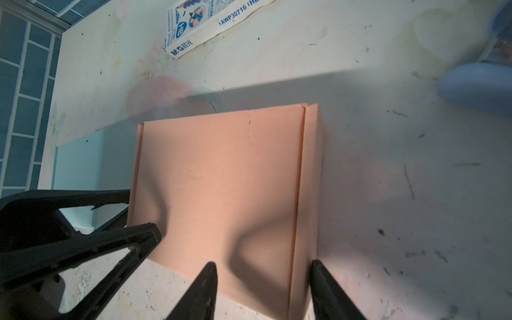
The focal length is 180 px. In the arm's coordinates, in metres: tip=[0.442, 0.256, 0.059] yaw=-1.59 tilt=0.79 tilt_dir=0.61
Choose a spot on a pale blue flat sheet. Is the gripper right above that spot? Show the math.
Pale blue flat sheet: at (83, 166)
Spot straight below the gripper: (258, 270)
Error right in the image ≈ -0.241 m
Error up in the image ≈ 0.069 m
Image right, in the arm's axes = (cos(yaw), sin(yaw)) = (cos(-1.59), sin(-1.59)) = (-0.019, -1.000)
Image up, in the arm's axes = (-sin(yaw), cos(yaw)) = (1.000, -0.019)
Move = error right * image right + error up * image up = -0.241 * (-0.019, -1.000) + 0.069 * (1.000, -0.019) = (0.074, 0.240) m
Goal = tip + move = (0.442, 0.256) + (0.074, 0.240) = (0.516, 0.496) m
Length of the move = sqrt(0.074^2 + 0.240^2) = 0.251 m
Lined up (within 0.02 m)? 0.251 >= 0.02, so no
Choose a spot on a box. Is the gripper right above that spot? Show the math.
Box: at (222, 180)
Spot straight below the gripper: (258, 270)
Error right in the image ≈ -0.024 m
Error up in the image ≈ 0.045 m
Image right, in the arm's axes = (cos(yaw), sin(yaw)) = (cos(-1.59), sin(-1.59)) = (-0.019, -1.000)
Image up, in the arm's axes = (-sin(yaw), cos(yaw)) = (1.000, -0.019)
Move = error right * image right + error up * image up = -0.024 * (-0.019, -1.000) + 0.045 * (1.000, -0.019) = (0.045, 0.023) m
Goal = tip + move = (0.442, 0.256) + (0.045, 0.023) = (0.487, 0.279) m
Length of the move = sqrt(0.045^2 + 0.023^2) = 0.051 m
Lined up (within 0.02 m)? 0.051 >= 0.02, so no
